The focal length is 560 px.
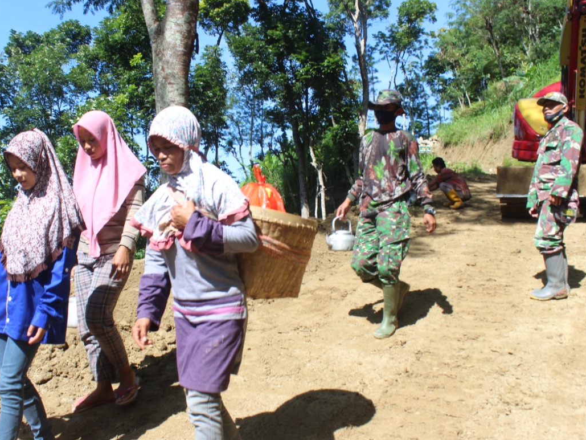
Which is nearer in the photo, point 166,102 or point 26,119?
point 166,102

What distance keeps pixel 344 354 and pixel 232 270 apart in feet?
6.97

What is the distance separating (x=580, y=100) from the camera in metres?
7.36

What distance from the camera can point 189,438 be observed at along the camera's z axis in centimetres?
320

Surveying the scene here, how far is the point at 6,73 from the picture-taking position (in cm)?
2623

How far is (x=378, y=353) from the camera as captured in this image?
13.8ft

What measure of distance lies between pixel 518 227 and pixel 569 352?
167 inches

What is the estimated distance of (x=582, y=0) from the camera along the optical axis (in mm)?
6815

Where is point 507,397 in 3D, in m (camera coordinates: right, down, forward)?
(1.28, 1.06, 3.41)

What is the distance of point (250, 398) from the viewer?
3.64 m

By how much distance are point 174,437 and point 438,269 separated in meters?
3.77

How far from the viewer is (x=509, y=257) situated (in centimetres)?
646

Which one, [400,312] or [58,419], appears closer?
[58,419]

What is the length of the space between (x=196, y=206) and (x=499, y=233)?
20.5 ft

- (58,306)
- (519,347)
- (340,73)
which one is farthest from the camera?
(340,73)

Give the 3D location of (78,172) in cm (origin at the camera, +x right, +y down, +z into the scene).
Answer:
(-134, -29, 345)

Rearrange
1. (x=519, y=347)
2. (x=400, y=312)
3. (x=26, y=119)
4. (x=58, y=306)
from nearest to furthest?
1. (x=58, y=306)
2. (x=519, y=347)
3. (x=400, y=312)
4. (x=26, y=119)

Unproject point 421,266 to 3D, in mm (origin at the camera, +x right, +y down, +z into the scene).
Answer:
(1432, 518, 6323)

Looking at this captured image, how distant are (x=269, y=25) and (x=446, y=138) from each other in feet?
26.7

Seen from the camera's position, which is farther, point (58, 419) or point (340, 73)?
point (340, 73)

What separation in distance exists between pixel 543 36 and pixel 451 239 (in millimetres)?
23478

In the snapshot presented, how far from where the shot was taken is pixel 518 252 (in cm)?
663

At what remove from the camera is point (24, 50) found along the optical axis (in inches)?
1205
